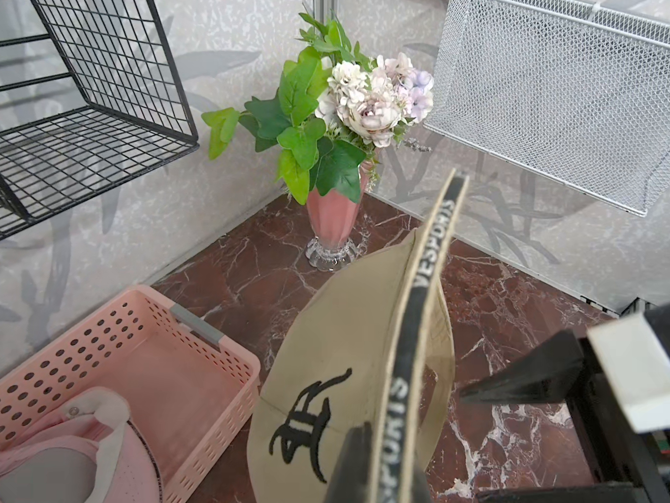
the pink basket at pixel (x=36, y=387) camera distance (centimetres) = 40.1
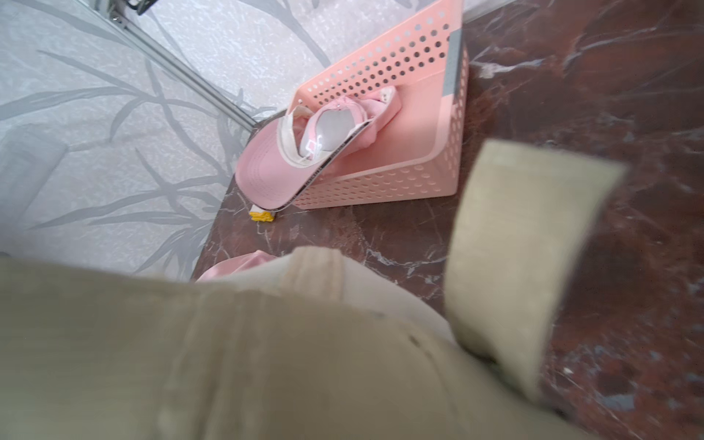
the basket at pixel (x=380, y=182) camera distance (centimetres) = 28.0
